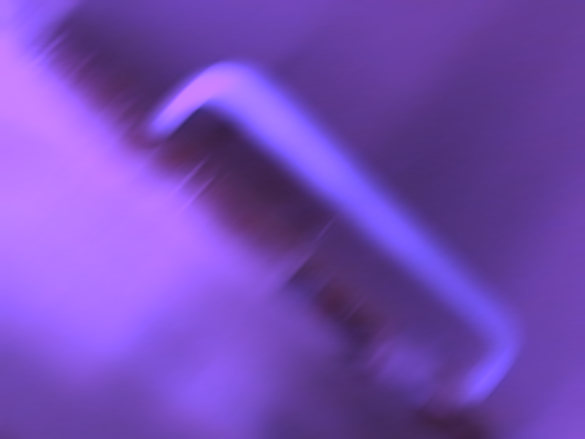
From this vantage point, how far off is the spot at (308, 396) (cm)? 31.2 cm
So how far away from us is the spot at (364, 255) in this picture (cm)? 45.4 cm
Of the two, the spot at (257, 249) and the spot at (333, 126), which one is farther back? the spot at (333, 126)
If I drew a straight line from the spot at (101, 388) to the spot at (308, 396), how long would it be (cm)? 7.7 cm
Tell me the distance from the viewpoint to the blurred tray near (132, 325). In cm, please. 28.9 cm
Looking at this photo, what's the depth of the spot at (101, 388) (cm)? 28.8 cm
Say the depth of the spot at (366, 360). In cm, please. 31.0 cm
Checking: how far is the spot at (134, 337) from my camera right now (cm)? 29.0 cm
